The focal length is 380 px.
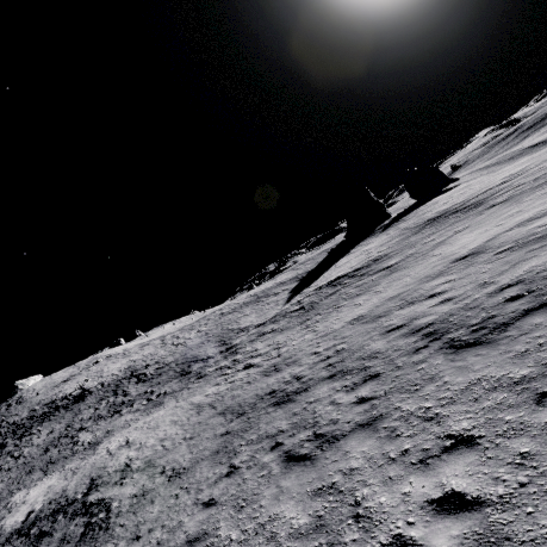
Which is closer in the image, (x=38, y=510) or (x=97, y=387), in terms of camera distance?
(x=38, y=510)

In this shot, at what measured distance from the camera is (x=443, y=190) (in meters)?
65.8

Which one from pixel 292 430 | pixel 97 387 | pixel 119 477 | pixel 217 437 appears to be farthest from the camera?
pixel 97 387

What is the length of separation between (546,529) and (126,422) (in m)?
25.7

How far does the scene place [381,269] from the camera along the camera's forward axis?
23.8 meters

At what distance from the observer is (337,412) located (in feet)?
29.5

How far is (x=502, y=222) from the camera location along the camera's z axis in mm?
17161

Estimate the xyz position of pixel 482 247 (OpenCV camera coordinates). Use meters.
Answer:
(7.80, -0.99, 15.27)

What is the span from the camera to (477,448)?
5.35 meters

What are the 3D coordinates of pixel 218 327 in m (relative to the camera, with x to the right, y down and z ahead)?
(-6.29, 6.03, 42.26)

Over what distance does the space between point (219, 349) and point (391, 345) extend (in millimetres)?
22855

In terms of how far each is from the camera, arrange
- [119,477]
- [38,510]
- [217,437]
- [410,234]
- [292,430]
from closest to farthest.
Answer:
[292,430] → [217,437] → [119,477] → [38,510] → [410,234]

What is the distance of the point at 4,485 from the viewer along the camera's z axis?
1018 inches

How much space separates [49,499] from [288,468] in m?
16.1

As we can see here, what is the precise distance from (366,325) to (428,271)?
4.25m

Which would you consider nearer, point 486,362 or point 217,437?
point 486,362

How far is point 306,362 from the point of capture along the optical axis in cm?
1501

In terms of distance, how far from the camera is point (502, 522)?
416 cm

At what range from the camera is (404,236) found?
3122 centimetres

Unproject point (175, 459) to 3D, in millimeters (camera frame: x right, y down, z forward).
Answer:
(-3474, 6518, 13232)

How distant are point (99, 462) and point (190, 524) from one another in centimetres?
1307

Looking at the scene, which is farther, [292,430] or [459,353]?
[292,430]

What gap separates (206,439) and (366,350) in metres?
6.38
